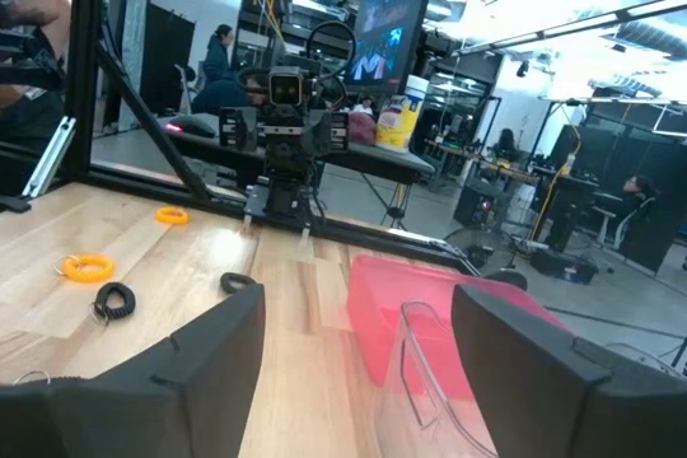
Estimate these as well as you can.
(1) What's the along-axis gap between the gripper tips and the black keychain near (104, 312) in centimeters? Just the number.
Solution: 24.0
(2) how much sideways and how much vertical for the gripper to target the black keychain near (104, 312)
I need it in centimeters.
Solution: left 21.8 / down 15.2
